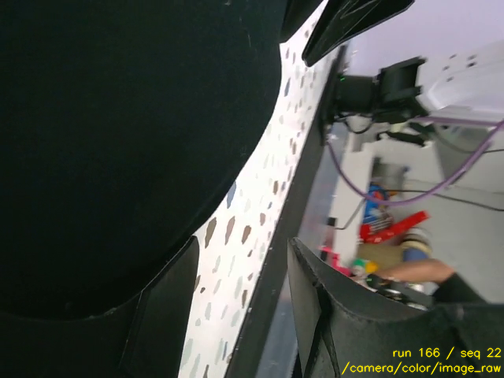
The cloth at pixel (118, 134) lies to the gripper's left.
